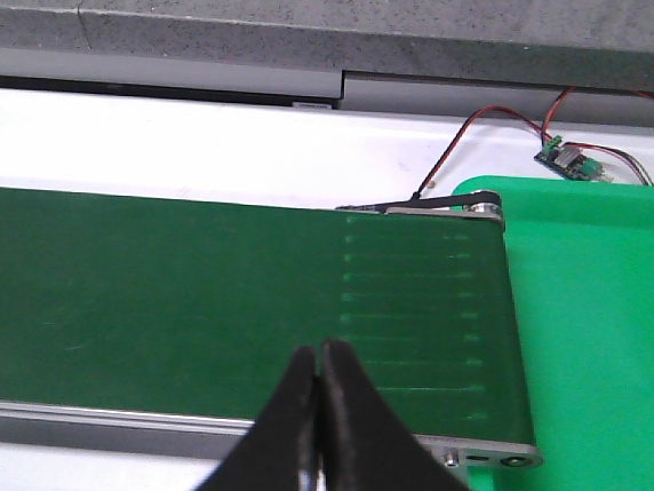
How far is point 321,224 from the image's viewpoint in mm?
372

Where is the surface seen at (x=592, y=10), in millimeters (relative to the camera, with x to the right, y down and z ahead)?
(229, -202, 489)

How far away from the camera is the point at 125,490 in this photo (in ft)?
1.090

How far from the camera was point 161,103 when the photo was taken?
0.540 meters

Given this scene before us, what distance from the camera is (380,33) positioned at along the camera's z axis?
46.2cm

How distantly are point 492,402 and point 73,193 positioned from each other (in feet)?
0.970

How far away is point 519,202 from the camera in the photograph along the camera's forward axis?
450 mm

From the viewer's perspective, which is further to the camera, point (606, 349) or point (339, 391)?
point (606, 349)

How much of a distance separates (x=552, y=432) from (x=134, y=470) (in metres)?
0.256

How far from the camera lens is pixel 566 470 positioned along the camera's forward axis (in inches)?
13.52

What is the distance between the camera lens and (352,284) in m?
0.346

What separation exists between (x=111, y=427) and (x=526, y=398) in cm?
22.1

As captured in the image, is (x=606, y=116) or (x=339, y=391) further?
(x=606, y=116)

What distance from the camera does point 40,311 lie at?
32.8 cm

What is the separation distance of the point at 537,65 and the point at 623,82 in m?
0.075

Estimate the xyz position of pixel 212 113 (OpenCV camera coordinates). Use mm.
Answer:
(-110, -125, 533)

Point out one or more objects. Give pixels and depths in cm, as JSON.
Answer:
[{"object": "green tray", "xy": [606, 339], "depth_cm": 39.7}, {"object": "belt", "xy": [183, 293], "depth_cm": 33.9}]

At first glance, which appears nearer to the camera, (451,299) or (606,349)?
(451,299)
